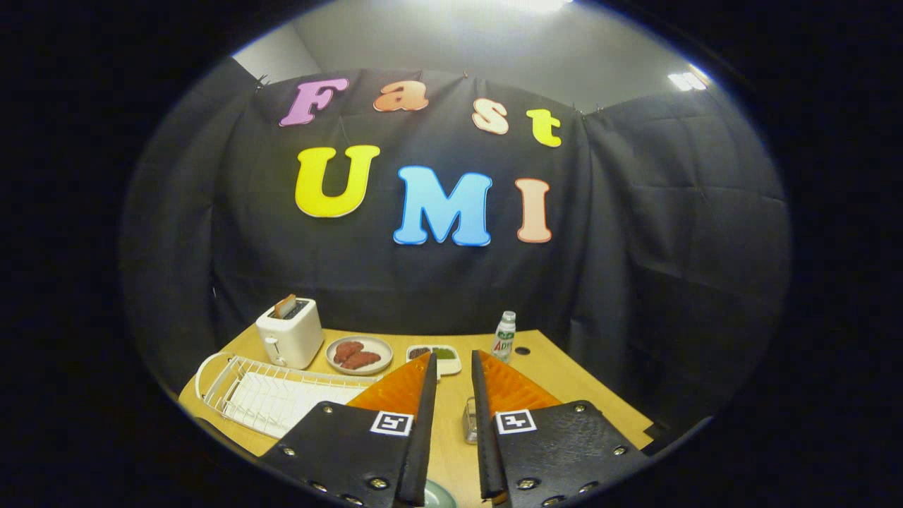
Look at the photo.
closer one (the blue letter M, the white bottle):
The white bottle.
